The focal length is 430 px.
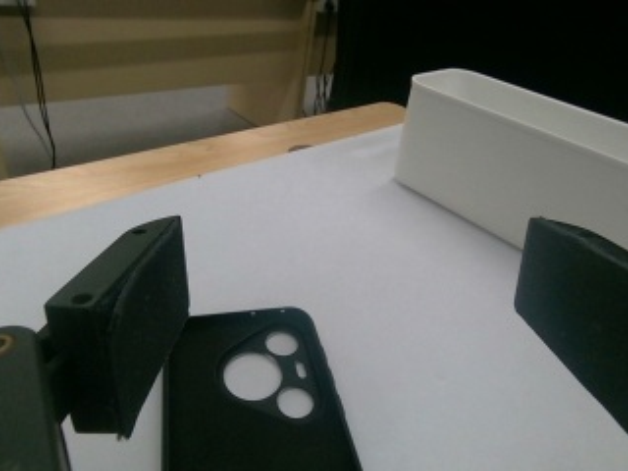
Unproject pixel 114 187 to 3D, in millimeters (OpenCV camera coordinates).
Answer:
(-173, -42, 366)

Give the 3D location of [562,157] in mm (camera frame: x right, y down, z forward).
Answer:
(168, -52, 289)

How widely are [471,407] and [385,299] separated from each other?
8.1cm

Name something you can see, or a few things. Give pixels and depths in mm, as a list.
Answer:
- case (254, 403): 200 mm

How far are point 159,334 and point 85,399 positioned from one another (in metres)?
0.02

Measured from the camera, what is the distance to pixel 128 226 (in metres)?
0.30

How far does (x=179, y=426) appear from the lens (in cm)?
18.5

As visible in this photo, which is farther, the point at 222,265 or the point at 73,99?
the point at 73,99

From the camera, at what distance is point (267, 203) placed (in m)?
0.34

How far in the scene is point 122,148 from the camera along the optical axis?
68.95 inches

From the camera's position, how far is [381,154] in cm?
44.8

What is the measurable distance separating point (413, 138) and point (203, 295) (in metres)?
0.22

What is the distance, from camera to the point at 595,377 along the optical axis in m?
0.08

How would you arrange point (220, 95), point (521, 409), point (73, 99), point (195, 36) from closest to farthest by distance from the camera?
point (521, 409) < point (73, 99) < point (195, 36) < point (220, 95)

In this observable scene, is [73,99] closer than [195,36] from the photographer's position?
Yes

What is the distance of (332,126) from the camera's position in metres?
0.55

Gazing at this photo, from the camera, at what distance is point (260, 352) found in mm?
224
